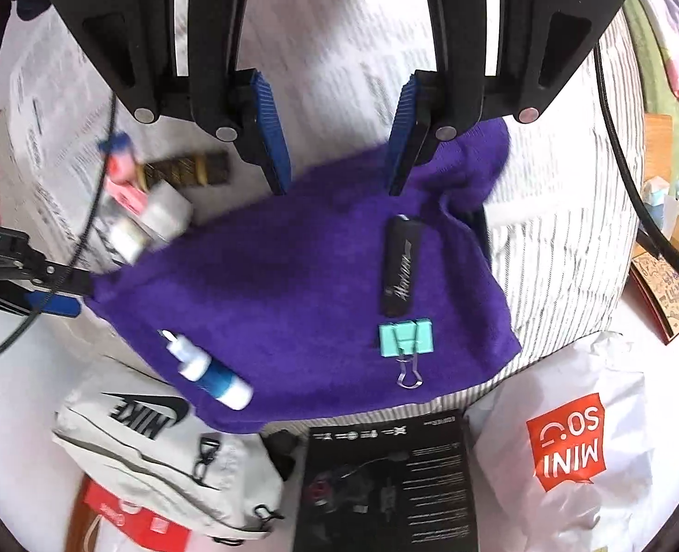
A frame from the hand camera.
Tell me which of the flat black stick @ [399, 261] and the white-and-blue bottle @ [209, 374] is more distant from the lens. The white-and-blue bottle
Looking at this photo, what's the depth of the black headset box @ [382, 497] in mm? 252 mm
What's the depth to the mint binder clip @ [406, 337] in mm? 223 mm
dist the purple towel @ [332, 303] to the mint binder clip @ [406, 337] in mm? 67 mm
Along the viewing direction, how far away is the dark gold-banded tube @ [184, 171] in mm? 159 mm
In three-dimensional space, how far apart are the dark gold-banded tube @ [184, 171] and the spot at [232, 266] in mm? 81 mm
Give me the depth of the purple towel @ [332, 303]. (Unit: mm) 220 mm
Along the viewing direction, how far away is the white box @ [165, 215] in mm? 156 mm
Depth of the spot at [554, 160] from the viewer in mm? 145 mm
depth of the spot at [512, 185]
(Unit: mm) 160 mm
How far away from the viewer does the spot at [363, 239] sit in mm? 188 mm
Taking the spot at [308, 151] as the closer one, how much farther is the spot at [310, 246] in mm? 33 mm
